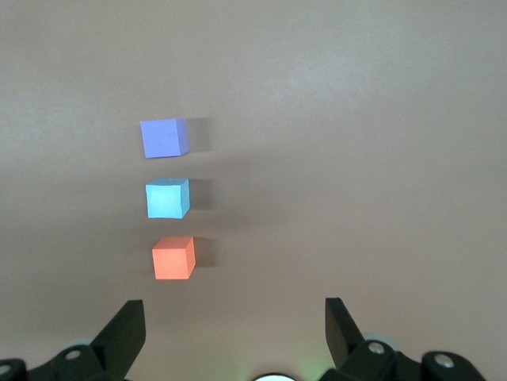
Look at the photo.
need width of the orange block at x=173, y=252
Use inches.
3.0 in

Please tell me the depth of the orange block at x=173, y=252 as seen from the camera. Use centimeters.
55.5 cm

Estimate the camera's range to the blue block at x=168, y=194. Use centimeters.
52.3 cm

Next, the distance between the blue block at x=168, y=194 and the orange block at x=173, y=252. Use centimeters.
10.9 cm

